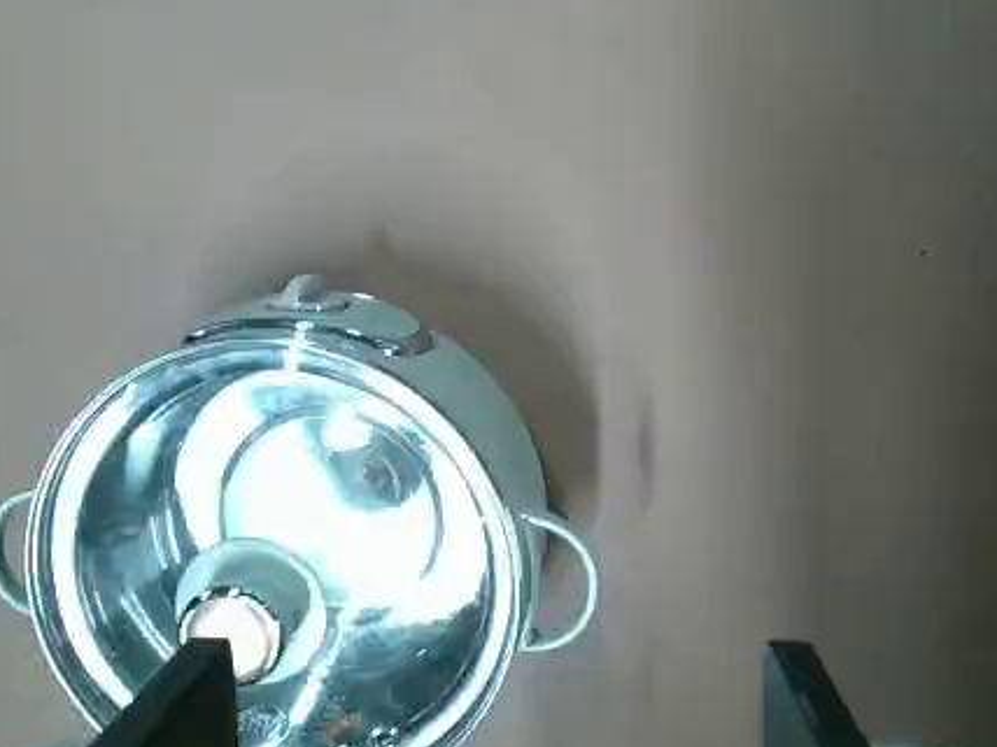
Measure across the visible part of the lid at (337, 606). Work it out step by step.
Physical span ≈ 24.6 cm
Endpoints: (63, 440), (489, 699)
Span in pixels = √((489 − 63)² + (699 − 440)²) = 499 px
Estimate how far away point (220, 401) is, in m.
0.504
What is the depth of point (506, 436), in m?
0.487
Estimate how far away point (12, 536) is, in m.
0.481
